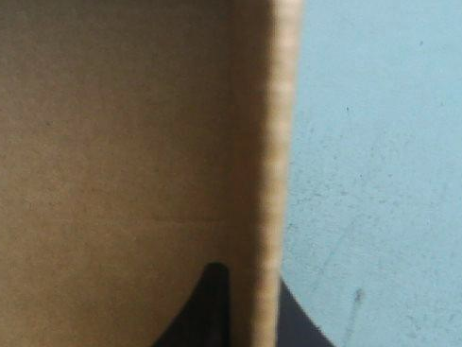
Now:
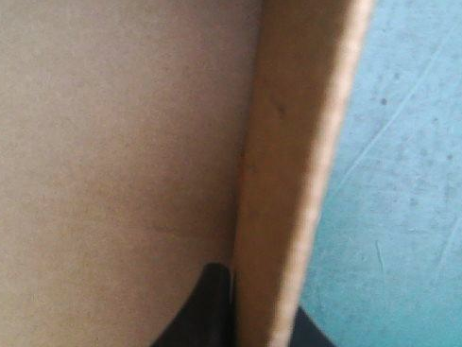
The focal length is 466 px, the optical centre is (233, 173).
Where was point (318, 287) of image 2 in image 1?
hidden
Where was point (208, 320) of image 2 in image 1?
on the gripper
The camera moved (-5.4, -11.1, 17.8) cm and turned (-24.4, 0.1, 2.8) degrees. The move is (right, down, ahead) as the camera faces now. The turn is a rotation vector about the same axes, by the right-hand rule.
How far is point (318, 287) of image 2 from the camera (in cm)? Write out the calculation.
Match in image 1: hidden, so can't triangulate
Estimated depth ≈ 17.0 cm
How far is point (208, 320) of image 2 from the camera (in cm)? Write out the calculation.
Match in image 1: it moves with the camera, so can't triangulate
Estimated depth ≈ 8.8 cm
